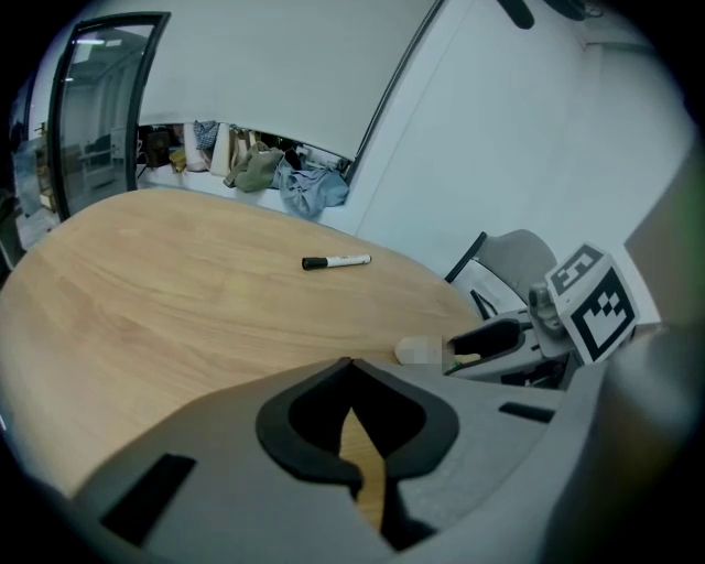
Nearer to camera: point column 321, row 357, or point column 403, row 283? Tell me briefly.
Going with point column 321, row 357.

